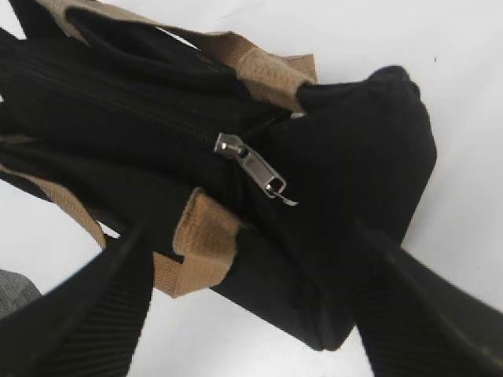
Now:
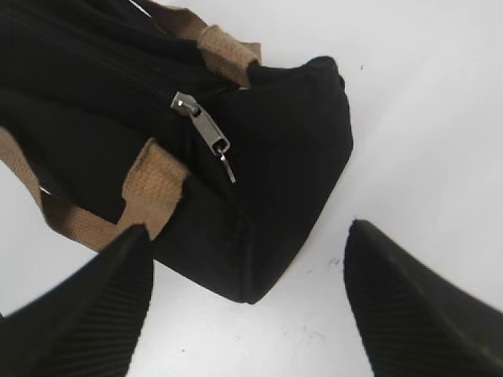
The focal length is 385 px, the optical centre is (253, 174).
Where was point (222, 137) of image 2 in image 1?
[275, 176]
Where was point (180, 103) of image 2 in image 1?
[223, 146]
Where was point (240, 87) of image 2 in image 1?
[292, 113]
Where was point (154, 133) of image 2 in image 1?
[201, 179]
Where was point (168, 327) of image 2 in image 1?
[248, 366]
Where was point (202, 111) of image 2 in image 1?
[249, 150]
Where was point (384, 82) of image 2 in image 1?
[466, 72]
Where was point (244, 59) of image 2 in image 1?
[291, 84]
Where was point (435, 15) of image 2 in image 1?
out of view
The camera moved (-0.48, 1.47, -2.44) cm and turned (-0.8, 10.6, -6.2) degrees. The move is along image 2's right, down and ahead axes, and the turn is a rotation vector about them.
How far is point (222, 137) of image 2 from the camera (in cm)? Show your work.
Match in image 1: (275, 176)
Lens distortion: small
Without the rotation = (275, 176) rotated by (0.8, -10.6, 6.2) degrees = (204, 169)
Parallax in y = 169 - 137 = 32 px
Pixels from centre = 169 - 174 = -5 px
Depth = (focal length × move down - pixels from centre × move ahead) / parallax = (385 × 1.47 - (-5) × (-2.44)) / 32 = (565.95 - 12.2) / 32 = 553.75 / 32 = 17.3 cm
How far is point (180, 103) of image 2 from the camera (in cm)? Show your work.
Match in image 1: (223, 146)
Lens distortion: small
Without the rotation = (223, 146) rotated by (0.8, -10.6, 6.2) degrees = (153, 132)
Parallax in y = 132 - 103 = 29 px
Pixels from centre = 132 - 174 = -42 px
Depth = (focal length × move down - pixels from centre × move ahead) / parallax = (385 × 1.47 - (-42) × (-2.44)) / 29 = (565.95 - 102.48) / 29 = 463.47 / 29 = 16.0 cm
